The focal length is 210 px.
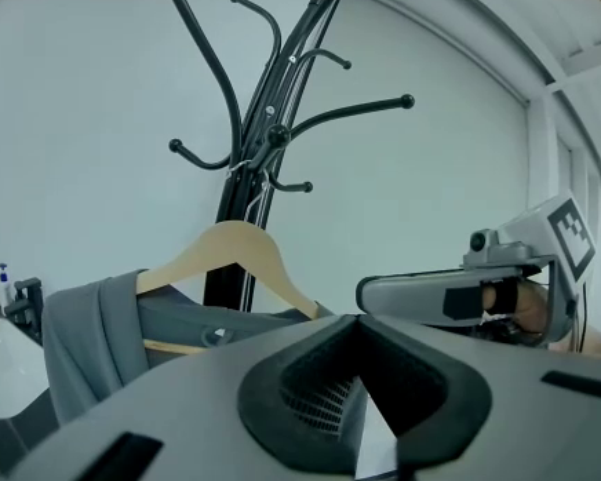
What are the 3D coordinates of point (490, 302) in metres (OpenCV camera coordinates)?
(0.122, 0.046, 0.100)

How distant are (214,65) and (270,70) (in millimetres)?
96

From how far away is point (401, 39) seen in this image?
677 mm

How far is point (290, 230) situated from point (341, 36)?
0.880 meters

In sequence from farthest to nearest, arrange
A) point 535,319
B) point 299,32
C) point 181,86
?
point 181,86 > point 299,32 > point 535,319

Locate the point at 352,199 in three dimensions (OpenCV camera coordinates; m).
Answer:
(0.184, -0.151, 0.728)

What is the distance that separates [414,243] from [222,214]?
74.5 cm

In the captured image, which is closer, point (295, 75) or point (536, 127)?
point (295, 75)

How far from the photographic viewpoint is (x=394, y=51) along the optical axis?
684 mm

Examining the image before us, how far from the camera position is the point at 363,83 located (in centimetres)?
69.1

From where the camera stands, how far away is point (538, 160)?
75.5 cm

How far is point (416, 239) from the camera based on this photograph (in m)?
0.762

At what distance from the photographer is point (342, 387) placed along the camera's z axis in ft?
0.297

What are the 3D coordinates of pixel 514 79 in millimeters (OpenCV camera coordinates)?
(1393, -1113, 676)

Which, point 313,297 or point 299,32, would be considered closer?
point 299,32

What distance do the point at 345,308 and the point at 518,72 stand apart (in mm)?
1842

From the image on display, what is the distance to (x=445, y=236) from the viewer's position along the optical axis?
77.6 cm

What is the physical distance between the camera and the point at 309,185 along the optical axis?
1.262 ft

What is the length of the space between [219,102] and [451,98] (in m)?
1.061

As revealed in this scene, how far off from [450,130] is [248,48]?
92.3 centimetres

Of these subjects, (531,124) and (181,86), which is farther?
(531,124)

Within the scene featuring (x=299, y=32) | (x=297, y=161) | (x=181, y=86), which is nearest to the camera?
(x=299, y=32)

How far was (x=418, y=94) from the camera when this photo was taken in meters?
0.712
